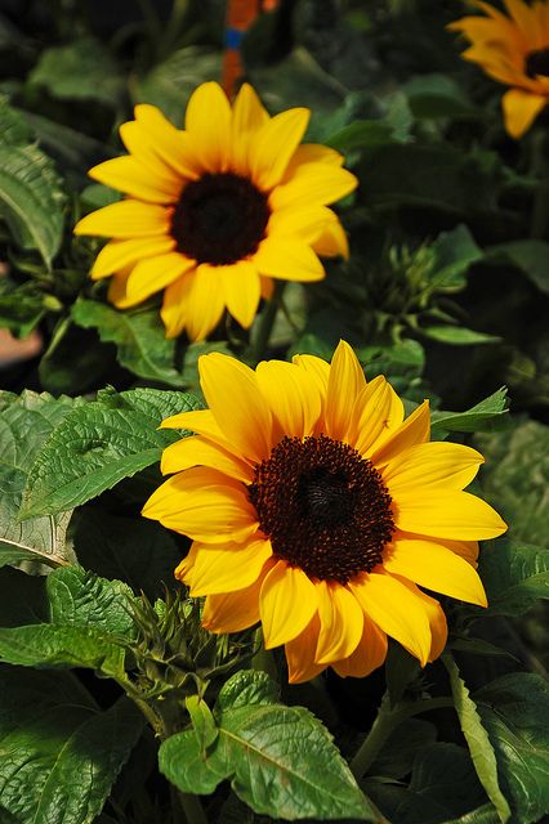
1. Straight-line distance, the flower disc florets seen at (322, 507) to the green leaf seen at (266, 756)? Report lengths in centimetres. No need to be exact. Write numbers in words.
nine centimetres
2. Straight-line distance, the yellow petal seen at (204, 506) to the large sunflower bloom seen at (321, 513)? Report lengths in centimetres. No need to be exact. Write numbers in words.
four centimetres
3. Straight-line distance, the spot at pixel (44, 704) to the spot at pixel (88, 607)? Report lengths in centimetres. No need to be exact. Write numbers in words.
five centimetres
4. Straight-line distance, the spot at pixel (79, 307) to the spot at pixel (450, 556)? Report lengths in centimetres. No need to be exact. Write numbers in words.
twenty-eight centimetres
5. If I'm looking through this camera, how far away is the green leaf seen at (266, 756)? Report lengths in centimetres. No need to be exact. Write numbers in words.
sixty centimetres
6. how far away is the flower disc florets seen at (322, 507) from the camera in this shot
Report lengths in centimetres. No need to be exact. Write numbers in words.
sixty-three centimetres
